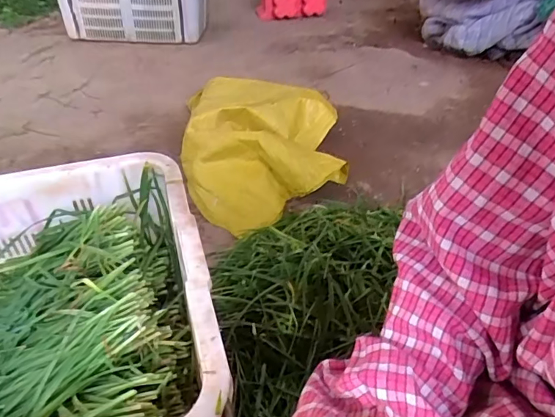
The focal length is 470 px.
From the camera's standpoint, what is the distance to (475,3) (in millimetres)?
1773

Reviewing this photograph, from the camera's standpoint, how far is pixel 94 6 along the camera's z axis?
183.2 cm

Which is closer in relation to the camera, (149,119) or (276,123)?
(276,123)

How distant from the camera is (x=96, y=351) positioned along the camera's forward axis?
1.690 feet

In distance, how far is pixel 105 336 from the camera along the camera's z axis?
20.21 inches

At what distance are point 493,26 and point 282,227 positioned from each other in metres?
1.295

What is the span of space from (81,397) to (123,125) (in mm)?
1117

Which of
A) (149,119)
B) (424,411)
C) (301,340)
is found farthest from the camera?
(149,119)

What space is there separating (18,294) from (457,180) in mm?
680

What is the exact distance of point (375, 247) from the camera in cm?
89.0

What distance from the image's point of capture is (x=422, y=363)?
32.5cm

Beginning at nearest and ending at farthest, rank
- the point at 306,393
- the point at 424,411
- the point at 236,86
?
1. the point at 424,411
2. the point at 306,393
3. the point at 236,86

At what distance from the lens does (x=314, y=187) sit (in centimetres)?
117.1

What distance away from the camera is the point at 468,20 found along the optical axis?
5.977ft

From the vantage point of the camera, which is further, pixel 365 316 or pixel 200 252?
pixel 365 316

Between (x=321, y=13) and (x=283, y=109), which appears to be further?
(x=321, y=13)

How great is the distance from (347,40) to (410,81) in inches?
17.69

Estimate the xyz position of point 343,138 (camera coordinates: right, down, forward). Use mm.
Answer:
(201, -214, 1435)

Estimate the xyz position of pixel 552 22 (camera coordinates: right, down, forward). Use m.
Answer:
(0.146, -0.099, 0.253)

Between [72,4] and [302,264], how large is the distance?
1.587 meters

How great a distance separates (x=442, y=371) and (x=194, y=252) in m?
0.317

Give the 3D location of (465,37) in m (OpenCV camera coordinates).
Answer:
(0.733, -0.667, 1.854)

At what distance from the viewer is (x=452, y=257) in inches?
12.47
